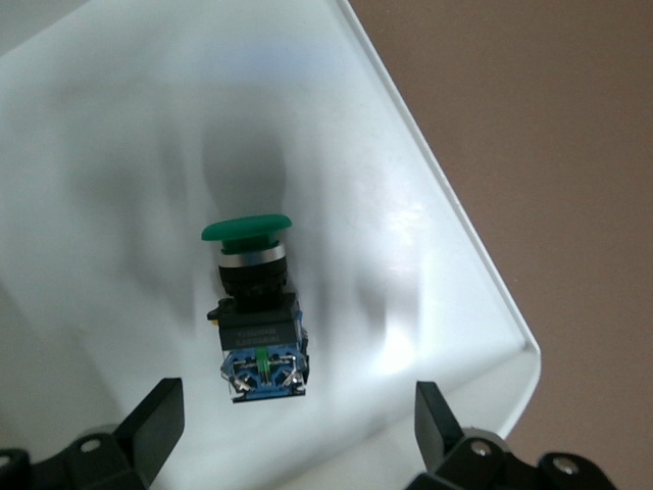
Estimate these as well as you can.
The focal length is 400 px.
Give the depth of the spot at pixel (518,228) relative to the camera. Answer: about 10.1 inches
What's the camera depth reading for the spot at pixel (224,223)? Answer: about 6.7 inches
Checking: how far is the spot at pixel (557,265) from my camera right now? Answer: about 10.3 inches
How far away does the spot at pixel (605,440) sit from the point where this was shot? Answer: about 11.1 inches
